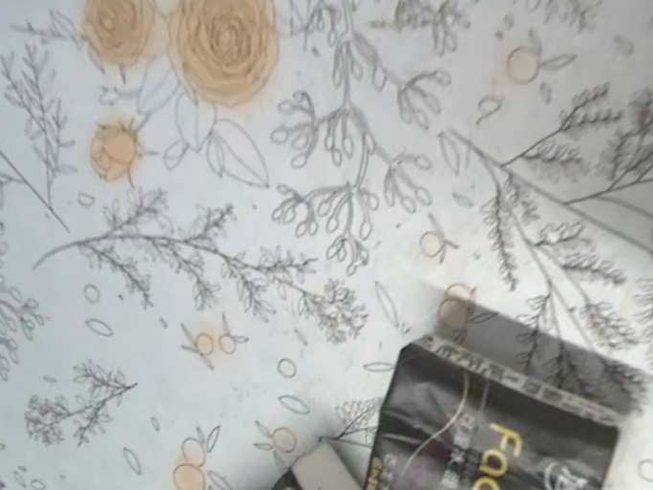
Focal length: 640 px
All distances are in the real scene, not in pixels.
**Question:** How far is the spot at 649,37 to the spot at 124,174?
**Answer:** Approx. 6.9 inches

**Question:** Between the spot at 500,316 and the spot at 162,24, how much farther out is the latter?
**Answer:** Approx. 2.1 inches

**Question:** Compute the depth of the spot at 124,174 in camera coordinates.
**Answer:** Approx. 9.7 inches

**Question:** Now find how far the spot at 176,123 is from the spot at 500,316.
**Answer:** Approx. 4.8 inches

**Question:** the depth at the spot at 331,396?
**Answer:** Approx. 8.4 inches

**Question:** What distance separates the spot at 176,123 from the camera?
**Answer:** Approx. 9.2 inches

**Question:** The spot at 162,24 and the spot at 331,396: distance?
**Answer:** Approx. 4.8 inches

